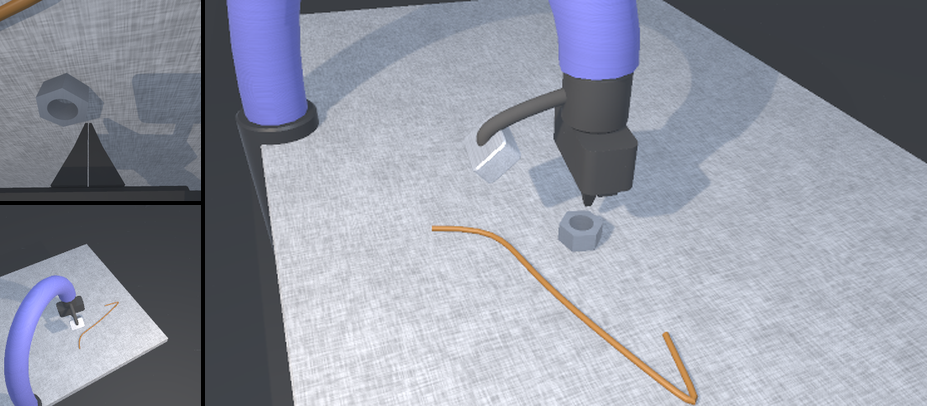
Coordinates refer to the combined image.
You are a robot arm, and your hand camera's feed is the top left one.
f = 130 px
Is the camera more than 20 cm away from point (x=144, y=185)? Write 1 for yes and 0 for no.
1

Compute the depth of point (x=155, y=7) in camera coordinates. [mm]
Approx. 76 mm

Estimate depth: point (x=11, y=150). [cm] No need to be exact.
Approx. 18 cm

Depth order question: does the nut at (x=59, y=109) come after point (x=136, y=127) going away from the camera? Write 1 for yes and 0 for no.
0

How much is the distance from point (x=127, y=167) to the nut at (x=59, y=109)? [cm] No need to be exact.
Approx. 19 cm

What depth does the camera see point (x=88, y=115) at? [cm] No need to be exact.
Approx. 14 cm

